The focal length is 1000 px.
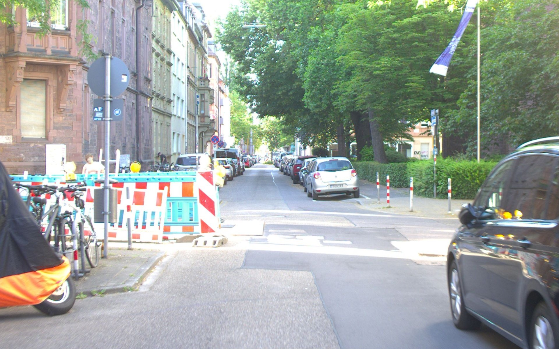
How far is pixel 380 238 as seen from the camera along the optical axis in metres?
18.2

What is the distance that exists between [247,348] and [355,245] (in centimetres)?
902

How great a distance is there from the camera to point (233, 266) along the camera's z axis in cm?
1346

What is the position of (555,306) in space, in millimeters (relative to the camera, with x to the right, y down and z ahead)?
(1742, 847, 6254)

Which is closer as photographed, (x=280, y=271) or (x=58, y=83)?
(x=280, y=271)

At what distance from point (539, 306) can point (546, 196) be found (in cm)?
70

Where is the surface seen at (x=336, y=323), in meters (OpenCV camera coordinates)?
(0.54, 1.40, 9.20)

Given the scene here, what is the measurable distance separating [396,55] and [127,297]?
105 feet

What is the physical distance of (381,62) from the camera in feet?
138

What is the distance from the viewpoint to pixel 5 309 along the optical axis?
9.16 metres

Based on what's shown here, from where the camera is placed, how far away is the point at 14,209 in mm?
9134

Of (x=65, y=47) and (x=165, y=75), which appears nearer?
(x=65, y=47)

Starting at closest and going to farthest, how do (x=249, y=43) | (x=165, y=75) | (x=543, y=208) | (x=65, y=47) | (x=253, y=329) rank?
1. (x=543, y=208)
2. (x=253, y=329)
3. (x=65, y=47)
4. (x=165, y=75)
5. (x=249, y=43)

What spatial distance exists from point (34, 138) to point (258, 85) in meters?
43.2

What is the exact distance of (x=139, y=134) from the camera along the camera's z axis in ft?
159

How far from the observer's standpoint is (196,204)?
55.6 feet

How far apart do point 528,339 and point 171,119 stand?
186 feet

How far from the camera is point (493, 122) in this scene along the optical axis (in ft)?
123

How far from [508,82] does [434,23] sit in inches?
357

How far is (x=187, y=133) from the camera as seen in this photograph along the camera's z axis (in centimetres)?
7509

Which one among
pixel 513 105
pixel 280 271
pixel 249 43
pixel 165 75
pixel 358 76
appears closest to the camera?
pixel 280 271

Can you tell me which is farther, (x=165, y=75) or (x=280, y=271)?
(x=165, y=75)

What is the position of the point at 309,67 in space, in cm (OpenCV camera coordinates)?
(172, -557, 5377)
